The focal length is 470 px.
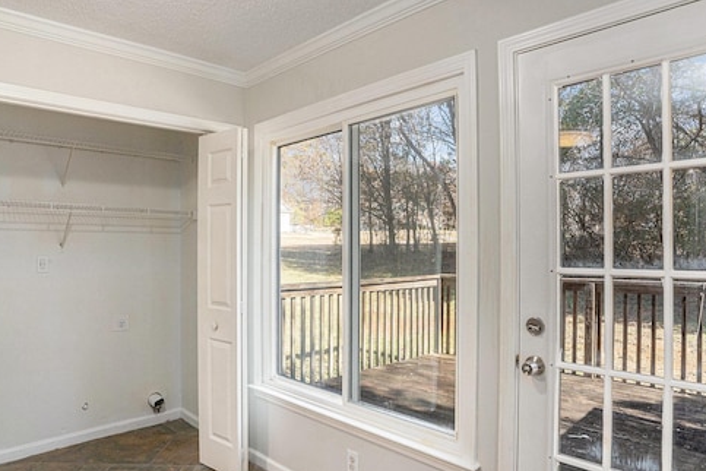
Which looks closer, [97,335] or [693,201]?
[693,201]

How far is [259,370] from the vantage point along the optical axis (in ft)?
10.3

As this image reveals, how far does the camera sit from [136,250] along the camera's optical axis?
3.78 meters

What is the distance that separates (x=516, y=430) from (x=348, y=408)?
3.42 feet

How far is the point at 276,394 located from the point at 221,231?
1.08 meters

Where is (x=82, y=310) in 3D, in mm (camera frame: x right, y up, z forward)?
(-2019, -562, 3507)

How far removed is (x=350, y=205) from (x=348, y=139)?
368 millimetres

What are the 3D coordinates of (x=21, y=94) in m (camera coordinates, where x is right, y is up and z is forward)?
(-1.70, 0.72, 2.42)

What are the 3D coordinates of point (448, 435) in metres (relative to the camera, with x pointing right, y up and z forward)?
(0.43, -0.91, 2.13)

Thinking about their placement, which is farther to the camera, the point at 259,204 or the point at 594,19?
the point at 259,204

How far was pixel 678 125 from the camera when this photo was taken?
1476 millimetres

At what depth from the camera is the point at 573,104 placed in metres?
1.71

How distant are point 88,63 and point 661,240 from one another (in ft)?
9.51

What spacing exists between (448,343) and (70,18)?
8.26 feet

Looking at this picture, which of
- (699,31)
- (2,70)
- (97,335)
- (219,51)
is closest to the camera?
(699,31)

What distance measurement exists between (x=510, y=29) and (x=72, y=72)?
229cm

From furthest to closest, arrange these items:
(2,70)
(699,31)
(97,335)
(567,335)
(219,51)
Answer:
1. (97,335)
2. (219,51)
3. (2,70)
4. (567,335)
5. (699,31)

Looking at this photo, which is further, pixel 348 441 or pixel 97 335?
pixel 97 335

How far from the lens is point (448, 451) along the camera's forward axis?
2078 millimetres

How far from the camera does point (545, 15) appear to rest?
5.83 ft

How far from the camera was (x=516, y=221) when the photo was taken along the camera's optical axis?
1825 millimetres

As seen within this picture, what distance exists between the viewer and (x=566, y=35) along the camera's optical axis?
1.71 meters

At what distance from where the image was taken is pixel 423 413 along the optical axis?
2297 mm
